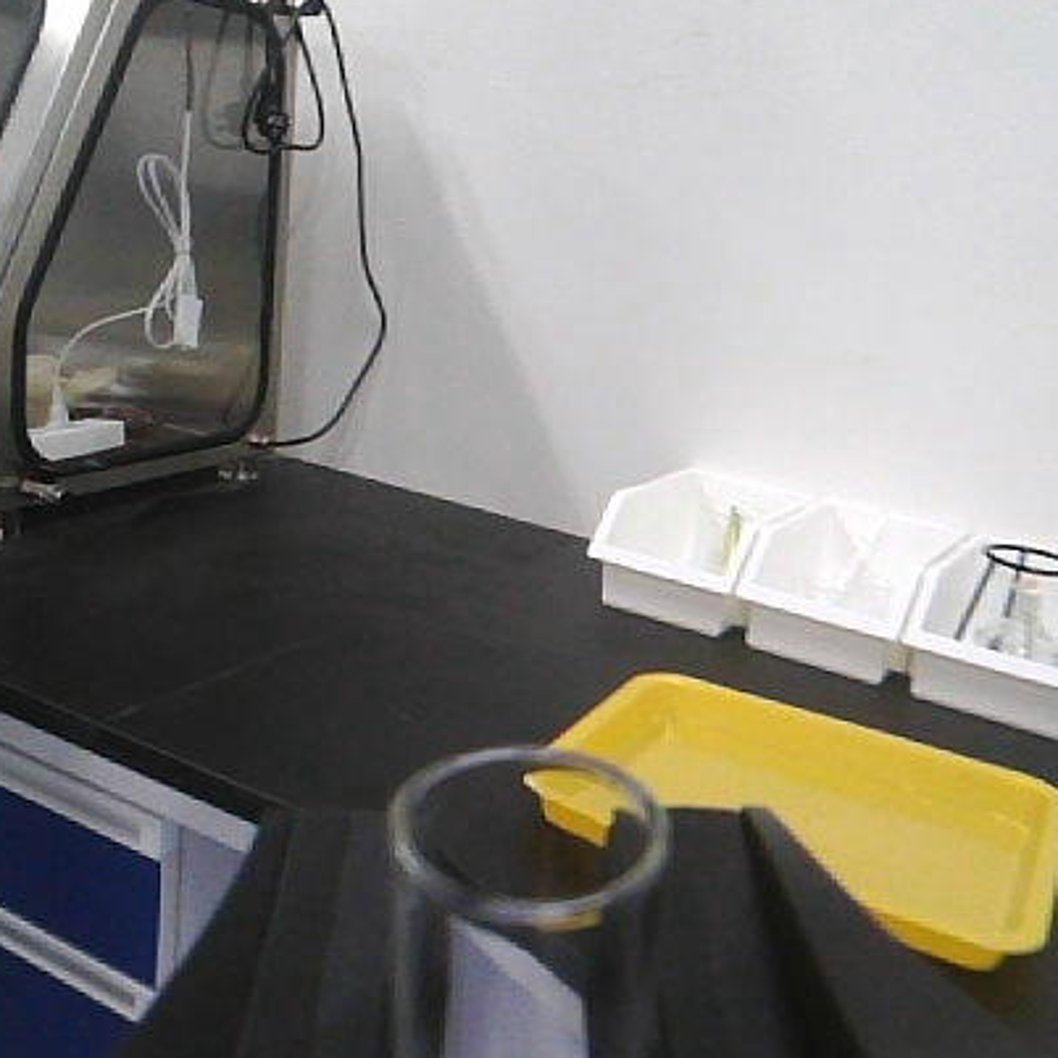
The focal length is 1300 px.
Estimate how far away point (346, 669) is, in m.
1.073
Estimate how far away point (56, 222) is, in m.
1.237
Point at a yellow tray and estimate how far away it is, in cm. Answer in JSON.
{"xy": [946, 840], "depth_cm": 90.3}
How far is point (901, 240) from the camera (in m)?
1.294
